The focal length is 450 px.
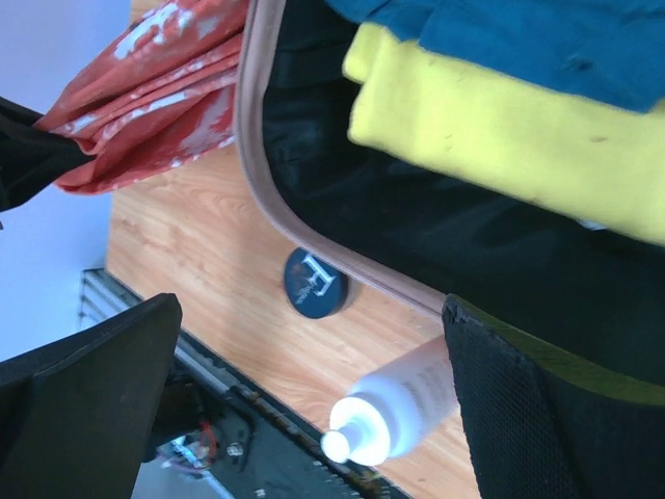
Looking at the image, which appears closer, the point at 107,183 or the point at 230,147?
the point at 107,183

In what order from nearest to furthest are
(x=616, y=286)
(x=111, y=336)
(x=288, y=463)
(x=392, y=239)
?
(x=111, y=336) < (x=616, y=286) < (x=392, y=239) < (x=288, y=463)

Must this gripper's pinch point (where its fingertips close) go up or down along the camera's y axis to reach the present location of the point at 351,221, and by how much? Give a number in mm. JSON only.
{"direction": "up", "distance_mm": 37}

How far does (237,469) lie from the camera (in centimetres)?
49.3

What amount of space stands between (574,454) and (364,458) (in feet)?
0.533

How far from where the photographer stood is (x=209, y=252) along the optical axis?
501 mm

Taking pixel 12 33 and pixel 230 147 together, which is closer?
pixel 230 147

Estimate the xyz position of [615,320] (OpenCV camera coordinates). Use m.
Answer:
(0.133, 0.033, 0.210)

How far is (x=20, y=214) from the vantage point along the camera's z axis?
0.598 metres

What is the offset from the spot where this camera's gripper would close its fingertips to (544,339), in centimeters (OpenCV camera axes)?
(10.4, 2.2, 5.2)

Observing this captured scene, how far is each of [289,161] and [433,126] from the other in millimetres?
103

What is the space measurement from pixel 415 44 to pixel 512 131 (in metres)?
0.077

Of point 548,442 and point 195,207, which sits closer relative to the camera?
point 548,442

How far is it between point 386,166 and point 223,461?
391 mm

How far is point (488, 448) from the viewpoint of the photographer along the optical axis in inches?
4.26

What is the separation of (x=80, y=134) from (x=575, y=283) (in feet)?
1.122

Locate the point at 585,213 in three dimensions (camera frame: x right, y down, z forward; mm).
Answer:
(125, -18, 222)

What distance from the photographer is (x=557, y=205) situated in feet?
0.752

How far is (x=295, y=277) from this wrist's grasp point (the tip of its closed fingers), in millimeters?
240

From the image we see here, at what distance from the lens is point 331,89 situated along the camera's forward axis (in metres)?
0.318

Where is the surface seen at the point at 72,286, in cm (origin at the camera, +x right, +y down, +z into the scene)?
(-40.9, 5.8, 69.1)

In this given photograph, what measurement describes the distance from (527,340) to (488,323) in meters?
0.012

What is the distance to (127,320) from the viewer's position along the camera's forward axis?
11.5 centimetres

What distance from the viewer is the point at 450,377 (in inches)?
10.25

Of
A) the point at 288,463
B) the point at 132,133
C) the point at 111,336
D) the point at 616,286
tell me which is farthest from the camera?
the point at 288,463

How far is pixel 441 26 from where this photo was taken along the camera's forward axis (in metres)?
0.239

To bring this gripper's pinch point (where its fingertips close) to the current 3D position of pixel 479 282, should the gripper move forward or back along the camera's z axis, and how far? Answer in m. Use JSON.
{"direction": "forward", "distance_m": 0.090}
